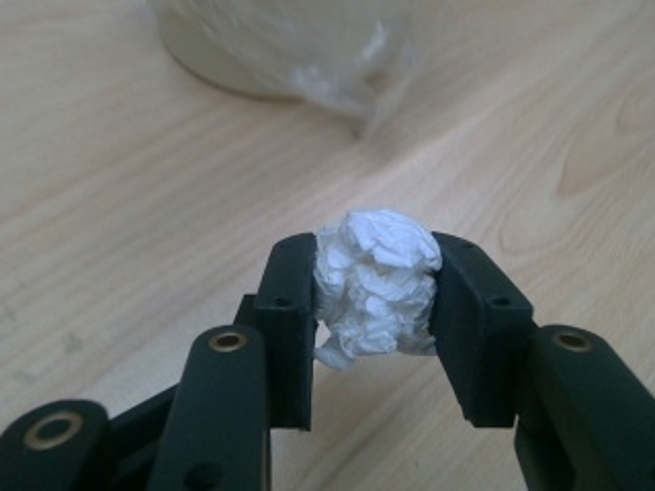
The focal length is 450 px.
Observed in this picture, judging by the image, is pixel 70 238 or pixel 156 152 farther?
pixel 156 152

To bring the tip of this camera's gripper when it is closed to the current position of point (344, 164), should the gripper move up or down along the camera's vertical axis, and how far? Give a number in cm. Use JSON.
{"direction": "up", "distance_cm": 4.2}

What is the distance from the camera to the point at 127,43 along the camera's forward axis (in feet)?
0.719

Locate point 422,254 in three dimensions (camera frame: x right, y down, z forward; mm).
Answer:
(20, 2, 94)

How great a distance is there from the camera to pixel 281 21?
16.0cm

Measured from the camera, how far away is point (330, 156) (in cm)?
19.3

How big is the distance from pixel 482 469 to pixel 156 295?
0.122 m

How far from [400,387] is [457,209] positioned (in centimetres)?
7.8

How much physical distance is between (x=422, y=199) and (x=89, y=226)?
0.433 ft

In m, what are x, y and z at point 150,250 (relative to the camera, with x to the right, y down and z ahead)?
(-0.066, 0.002, 0.164)

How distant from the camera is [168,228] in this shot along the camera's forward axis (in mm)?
170

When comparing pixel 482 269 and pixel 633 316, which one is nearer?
pixel 482 269

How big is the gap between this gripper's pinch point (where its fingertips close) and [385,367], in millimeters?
52

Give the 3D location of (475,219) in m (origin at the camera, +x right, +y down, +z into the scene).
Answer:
(0.061, -0.011, 0.184)

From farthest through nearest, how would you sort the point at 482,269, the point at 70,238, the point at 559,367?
1. the point at 70,238
2. the point at 482,269
3. the point at 559,367

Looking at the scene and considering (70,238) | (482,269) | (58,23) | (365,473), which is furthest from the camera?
(58,23)

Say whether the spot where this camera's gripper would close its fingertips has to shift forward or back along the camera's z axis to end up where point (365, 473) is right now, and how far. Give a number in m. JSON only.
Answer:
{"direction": "forward", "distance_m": 0.021}

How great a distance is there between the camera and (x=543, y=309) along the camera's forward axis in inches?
6.55

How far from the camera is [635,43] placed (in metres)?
0.252

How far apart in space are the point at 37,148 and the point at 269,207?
101 millimetres

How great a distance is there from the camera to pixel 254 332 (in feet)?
0.240

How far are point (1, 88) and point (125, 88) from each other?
5.5 cm

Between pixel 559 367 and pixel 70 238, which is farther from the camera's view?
pixel 70 238

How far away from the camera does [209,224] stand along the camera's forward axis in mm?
172

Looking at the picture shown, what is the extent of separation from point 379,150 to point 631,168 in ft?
0.390

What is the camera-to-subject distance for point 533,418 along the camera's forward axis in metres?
0.071

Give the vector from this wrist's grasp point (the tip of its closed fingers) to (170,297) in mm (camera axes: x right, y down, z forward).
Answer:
(-64, 11, 43)
